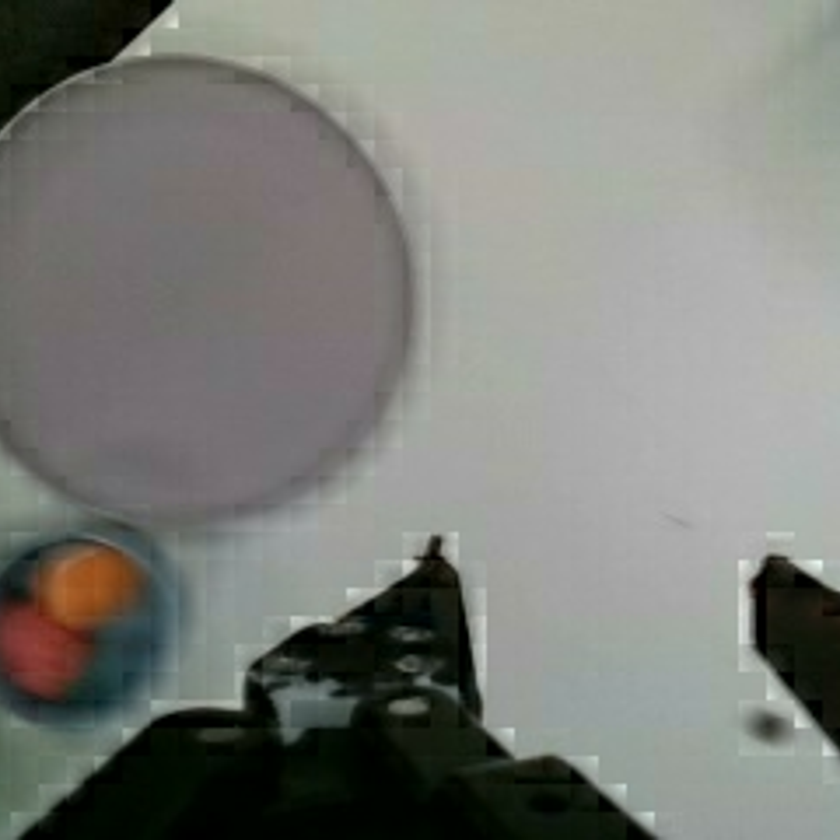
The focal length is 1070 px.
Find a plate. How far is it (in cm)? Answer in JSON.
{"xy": [180, 288], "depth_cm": 53.6}
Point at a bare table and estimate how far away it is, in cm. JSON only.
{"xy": [694, 316], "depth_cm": 56.1}
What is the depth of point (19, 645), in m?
0.528
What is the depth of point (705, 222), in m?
0.561
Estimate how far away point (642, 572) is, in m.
0.558
